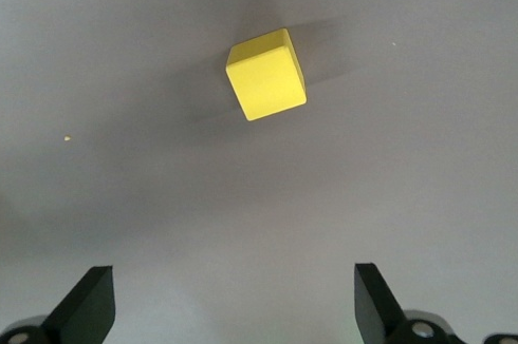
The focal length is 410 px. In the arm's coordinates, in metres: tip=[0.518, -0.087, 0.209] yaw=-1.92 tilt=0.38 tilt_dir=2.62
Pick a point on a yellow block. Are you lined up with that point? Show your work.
Yellow block: pixel (262, 65)
Spot straight below the gripper: (259, 99)
Offset right in the picture ≈ 0.002 m
Offset up in the picture ≈ 0.026 m
Picture right, in the arm's axes = (cos(yaw), sin(yaw)) = (cos(-1.92), sin(-1.92)) = (-0.342, -0.940)
Picture up, in the arm's axes = (-sin(yaw), cos(yaw)) = (0.940, -0.342)
Move = offset right × picture right + offset up × picture up = 0.002 × (-0.342, -0.940) + 0.026 × (0.940, -0.342) = (0.024, -0.011) m
Target = tip + move = (0.518, -0.087) + (0.024, -0.011) = (0.542, -0.098) m
Length of the move = √(0.024² + (-0.011)²) = 0.026 m
Lined up (within 0.02 m)? 0.026 ≥ 0.02, so no
